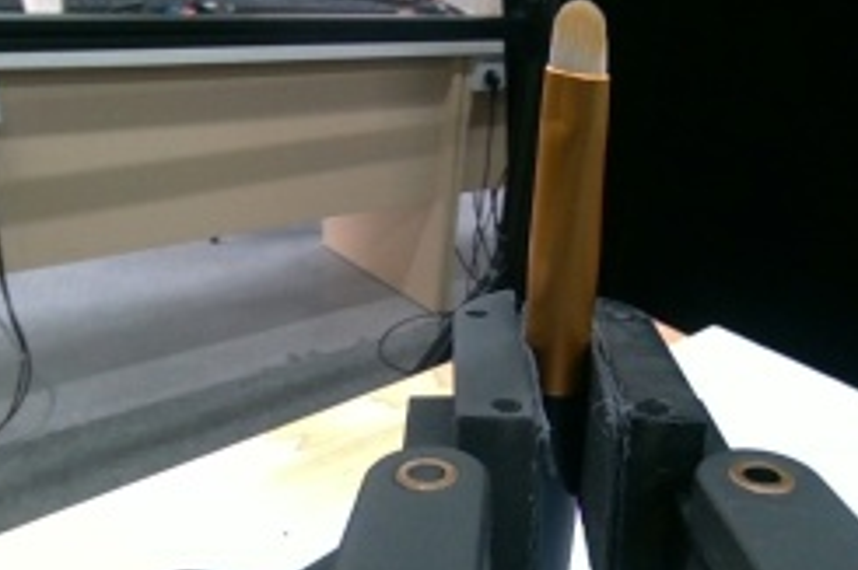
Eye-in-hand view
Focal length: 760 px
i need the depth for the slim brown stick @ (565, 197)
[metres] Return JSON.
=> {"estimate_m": 0.091}
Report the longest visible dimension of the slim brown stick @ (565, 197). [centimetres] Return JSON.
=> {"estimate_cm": 4.8}
